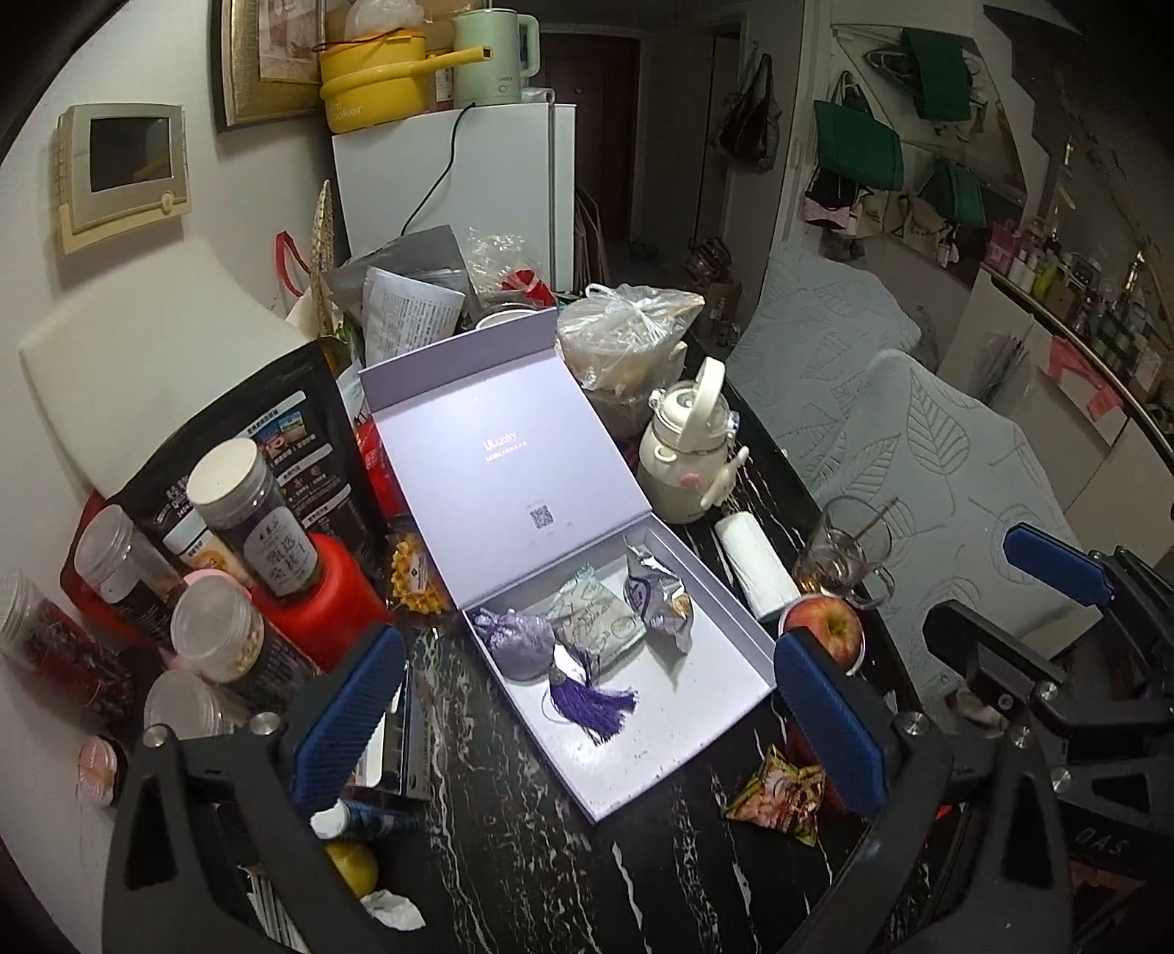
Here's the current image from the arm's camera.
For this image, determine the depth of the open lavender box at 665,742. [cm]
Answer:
36 cm
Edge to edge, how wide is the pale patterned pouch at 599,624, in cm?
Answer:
9 cm
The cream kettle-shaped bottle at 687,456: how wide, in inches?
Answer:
4 in
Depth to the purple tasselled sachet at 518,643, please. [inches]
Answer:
15 in
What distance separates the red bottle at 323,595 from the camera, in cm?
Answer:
29 cm
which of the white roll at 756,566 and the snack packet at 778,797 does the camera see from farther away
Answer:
the white roll
